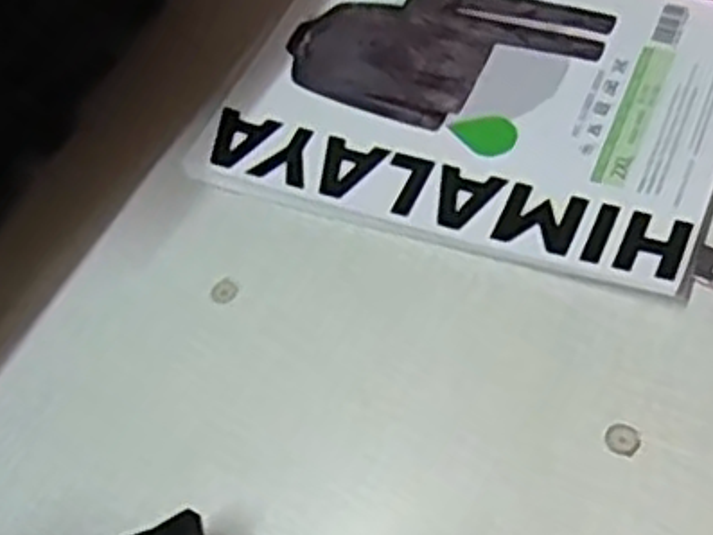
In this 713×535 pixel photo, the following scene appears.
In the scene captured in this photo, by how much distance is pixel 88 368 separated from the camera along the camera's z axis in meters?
0.555

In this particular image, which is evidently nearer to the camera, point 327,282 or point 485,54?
point 327,282

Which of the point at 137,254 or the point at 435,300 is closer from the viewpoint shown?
the point at 435,300

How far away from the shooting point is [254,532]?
0.479 m

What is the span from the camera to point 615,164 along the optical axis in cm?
55.7

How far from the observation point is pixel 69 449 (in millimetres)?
528

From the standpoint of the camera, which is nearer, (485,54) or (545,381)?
(545,381)

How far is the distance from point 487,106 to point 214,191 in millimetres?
161

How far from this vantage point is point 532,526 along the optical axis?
1.498 feet

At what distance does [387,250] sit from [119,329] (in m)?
0.146

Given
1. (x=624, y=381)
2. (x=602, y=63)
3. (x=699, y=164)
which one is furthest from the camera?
(x=602, y=63)

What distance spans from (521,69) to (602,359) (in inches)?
7.72

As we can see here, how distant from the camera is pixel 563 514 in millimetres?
458

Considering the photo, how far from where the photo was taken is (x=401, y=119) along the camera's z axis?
1.968 ft

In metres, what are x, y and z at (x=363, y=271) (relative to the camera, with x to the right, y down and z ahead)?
(0.004, 0.003, 0.548)

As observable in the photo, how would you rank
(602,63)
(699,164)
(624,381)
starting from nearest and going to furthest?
(624,381) → (699,164) → (602,63)

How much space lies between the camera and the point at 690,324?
0.495 metres

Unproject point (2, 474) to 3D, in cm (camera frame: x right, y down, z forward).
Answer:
(-16.9, 10.1, 52.5)

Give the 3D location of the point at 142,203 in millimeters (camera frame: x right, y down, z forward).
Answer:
(-118, -35, 605)

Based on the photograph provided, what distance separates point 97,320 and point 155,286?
3.4 cm

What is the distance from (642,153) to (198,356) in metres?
0.260

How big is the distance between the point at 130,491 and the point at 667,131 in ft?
1.098

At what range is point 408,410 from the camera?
50.0 cm
